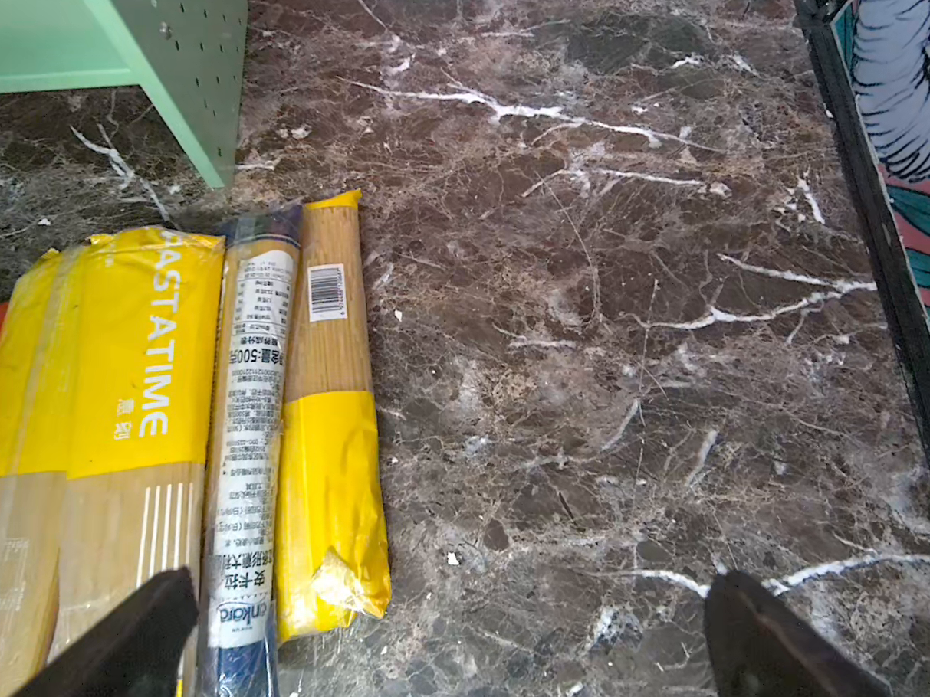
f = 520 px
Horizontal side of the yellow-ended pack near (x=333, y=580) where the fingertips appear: right
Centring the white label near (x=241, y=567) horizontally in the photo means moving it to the right.
